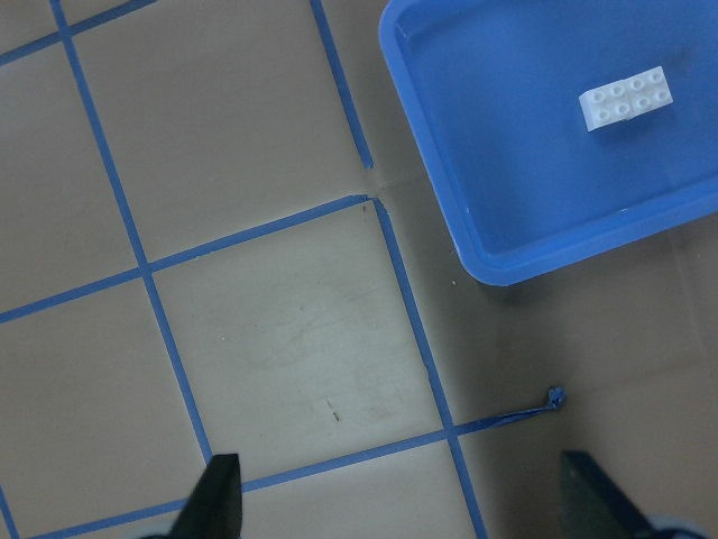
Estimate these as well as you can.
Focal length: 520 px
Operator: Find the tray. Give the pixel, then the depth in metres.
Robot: (527, 168), 0.470 m
